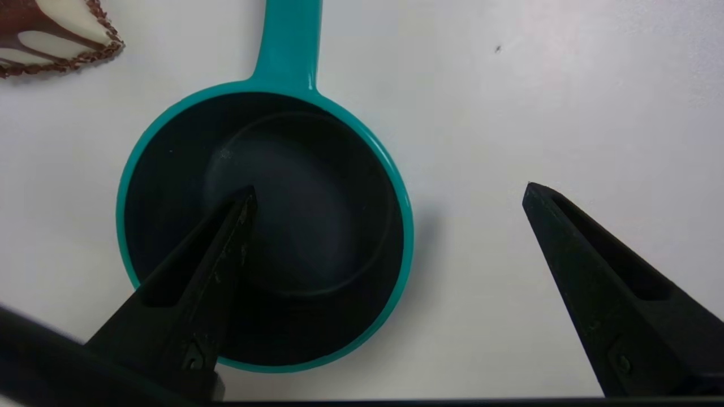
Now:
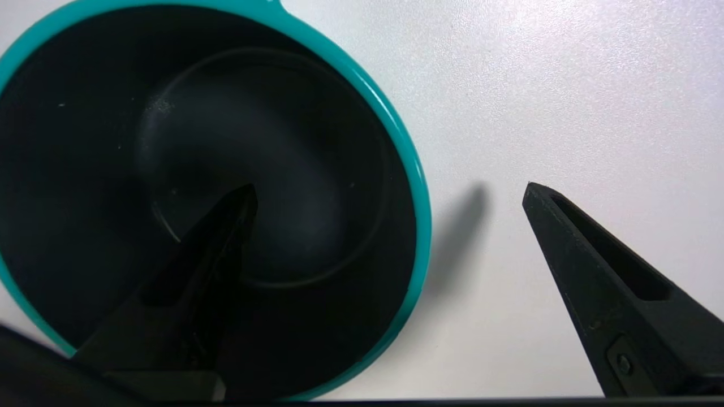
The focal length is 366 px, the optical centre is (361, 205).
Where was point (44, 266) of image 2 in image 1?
[146, 260]
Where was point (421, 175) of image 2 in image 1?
[404, 193]
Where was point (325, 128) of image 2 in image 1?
[342, 168]
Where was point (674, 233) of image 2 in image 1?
hidden
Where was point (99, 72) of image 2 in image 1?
[195, 129]
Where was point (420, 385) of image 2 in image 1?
[421, 386]
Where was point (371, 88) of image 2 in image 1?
[370, 138]
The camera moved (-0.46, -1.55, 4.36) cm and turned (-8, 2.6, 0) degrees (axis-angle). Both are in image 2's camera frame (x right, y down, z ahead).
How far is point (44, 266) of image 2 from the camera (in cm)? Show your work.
Same point in image 1: (146, 260)
Lens distortion: small
With the camera's turn undone = (146, 260) rotated by (8, -2.6, 0) degrees = (126, 209)
Shift in x = 126 - 44 = 82 px
Pixels from centre = 126 - 361 = -235 px
Depth = (focal length * move right - pixels from centre * move ahead) / shift = (366 * (-0.46) - (-235) * 4.36) / 82 = (-168.36 - (-1024.6)) / 82 = 856.24 / 82 = 10.4 cm
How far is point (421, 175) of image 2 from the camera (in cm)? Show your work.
Same point in image 1: (404, 193)
Lens distortion: small
With the camera's turn undone = (404, 193) rotated by (8, -2.6, 0) degrees = (388, 141)
Shift in y = 141 - 175 = -34 px
Pixels from centre = 141 - 205 = -64 px
Depth = (focal length * move down - pixels from centre * move ahead) / shift = (366 * (-1.55) - (-64) * 4.36) / (-34) = (-567.3 - (-279.04)) / (-34) = -288.26 / (-34) = 8.5 cm
